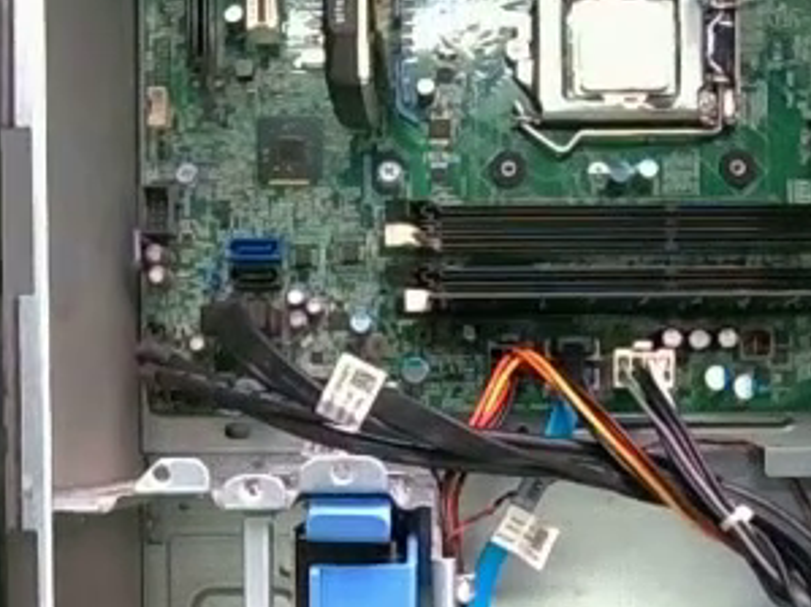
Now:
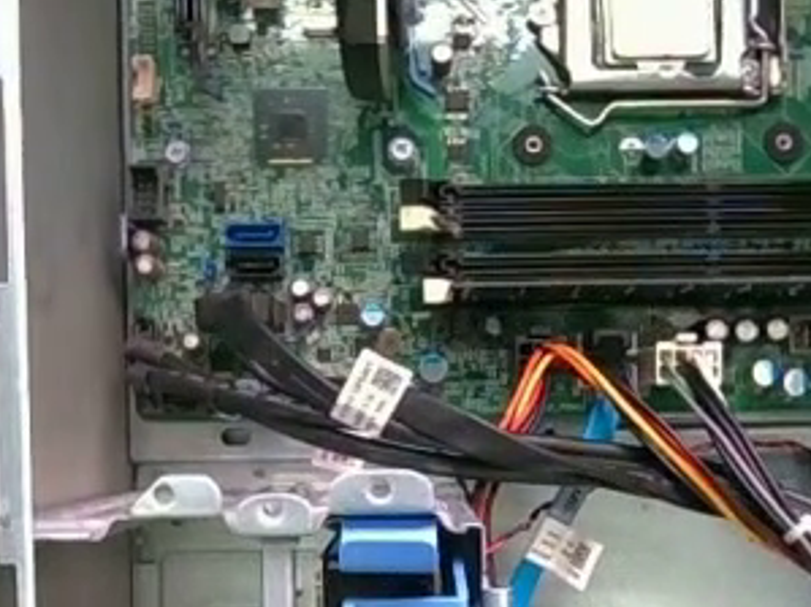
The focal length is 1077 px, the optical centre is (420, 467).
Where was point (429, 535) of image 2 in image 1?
[384, 511]
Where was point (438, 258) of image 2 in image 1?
[419, 271]
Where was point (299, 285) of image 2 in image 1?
[294, 295]
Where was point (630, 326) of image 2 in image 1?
[594, 334]
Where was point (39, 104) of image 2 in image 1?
[62, 133]
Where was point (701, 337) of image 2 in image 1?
[656, 345]
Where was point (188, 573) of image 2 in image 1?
[193, 554]
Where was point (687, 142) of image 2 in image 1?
[649, 167]
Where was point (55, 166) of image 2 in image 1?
[77, 190]
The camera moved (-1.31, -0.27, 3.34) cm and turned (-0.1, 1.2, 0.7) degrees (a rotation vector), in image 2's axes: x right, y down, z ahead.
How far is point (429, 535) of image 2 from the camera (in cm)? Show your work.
In image 1: (384, 511)
Lens distortion: small
With the camera's turn undone = (384, 511) rotated by (0.1, -1.2, -0.7) degrees = (362, 510)
Parallax in x = 362 - 429 = -67 px
Pixels from centre = 362 - 420 = -58 px
Depth = (focal length × move right - pixels from centre × move ahead) / parallax = (1077 × (-1.31) - (-58) × 3.34) / (-67) = (-1410.87 - (-193.72)) / (-67) = -1217.15 / (-67) = 18.2 cm
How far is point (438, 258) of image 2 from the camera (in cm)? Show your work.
In image 1: (419, 271)
Lens distortion: small
With the camera's turn undone = (419, 271) rotated by (0.1, -1.2, -0.7) degrees = (394, 269)
Parallax in x = 394 - 438 = -44 px
Pixels from centre = 394 - 420 = -26 px
Depth = (focal length × move right - pixels from centre × move ahead) / parallax = (1077 × (-1.31) - (-26) × 3.34) / (-44) = (-1410.87 - (-86.84)) / (-44) = -1324.03 / (-44) = 30.1 cm
